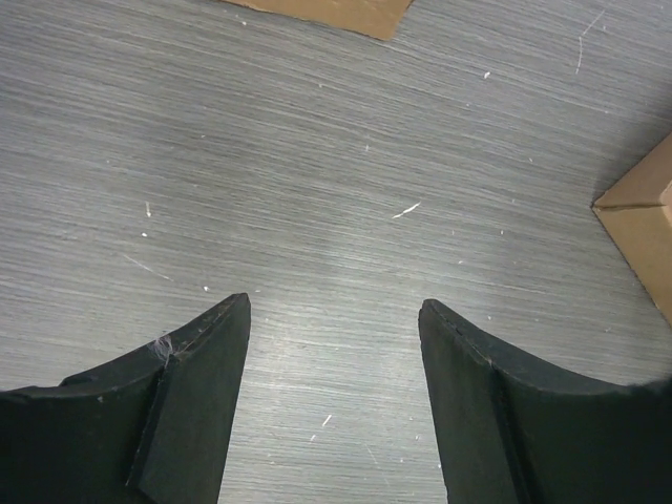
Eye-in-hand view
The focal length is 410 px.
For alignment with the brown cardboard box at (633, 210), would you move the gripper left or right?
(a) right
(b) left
(a) right
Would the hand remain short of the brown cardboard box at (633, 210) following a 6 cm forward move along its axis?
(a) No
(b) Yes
(b) Yes
